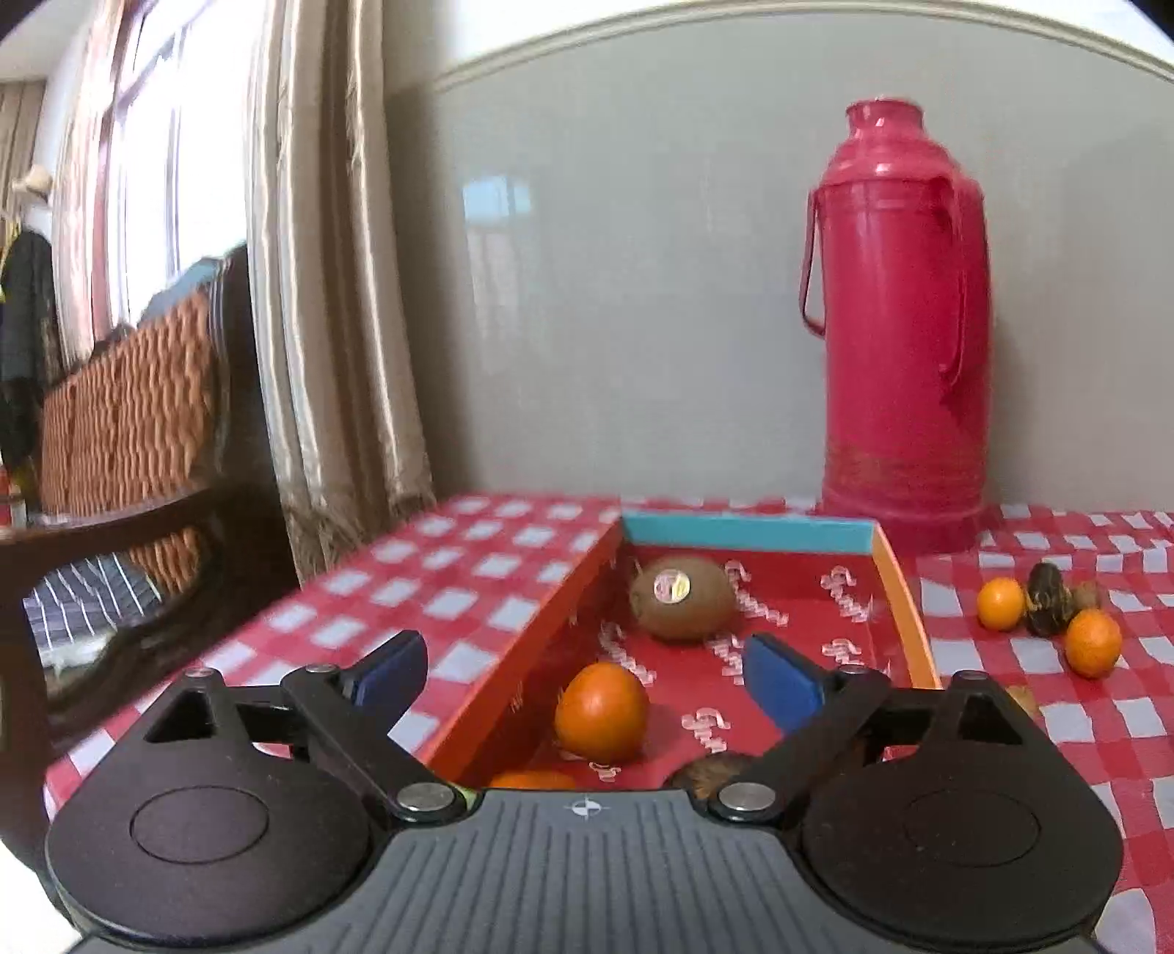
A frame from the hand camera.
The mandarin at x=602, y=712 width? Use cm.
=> Roughly 3.9 cm
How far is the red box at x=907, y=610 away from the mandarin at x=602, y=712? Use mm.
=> Roughly 144 mm
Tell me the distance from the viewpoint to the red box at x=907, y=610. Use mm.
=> Roughly 216 mm
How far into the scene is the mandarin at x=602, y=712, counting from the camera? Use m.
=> Roughly 0.213 m
